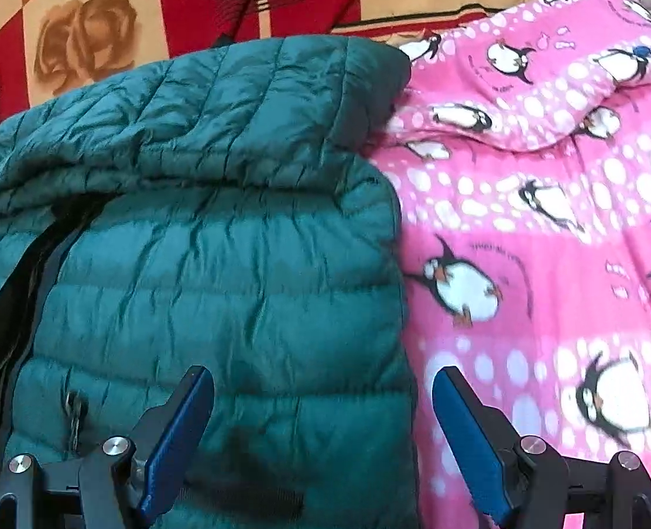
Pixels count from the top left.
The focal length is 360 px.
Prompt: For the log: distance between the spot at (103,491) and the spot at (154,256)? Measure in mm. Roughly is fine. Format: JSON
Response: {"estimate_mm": 144}

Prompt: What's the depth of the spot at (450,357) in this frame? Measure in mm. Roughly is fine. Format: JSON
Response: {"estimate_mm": 153}

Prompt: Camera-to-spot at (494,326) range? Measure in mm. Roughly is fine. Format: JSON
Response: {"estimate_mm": 161}

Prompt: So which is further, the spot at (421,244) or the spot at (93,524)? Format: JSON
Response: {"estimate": "spot at (421,244)"}

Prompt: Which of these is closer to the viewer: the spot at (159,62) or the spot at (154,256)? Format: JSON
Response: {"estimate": "spot at (154,256)"}

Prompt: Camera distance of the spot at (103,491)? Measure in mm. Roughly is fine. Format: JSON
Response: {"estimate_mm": 52}

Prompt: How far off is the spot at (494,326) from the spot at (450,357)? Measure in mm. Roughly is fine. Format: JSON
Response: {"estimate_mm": 30}

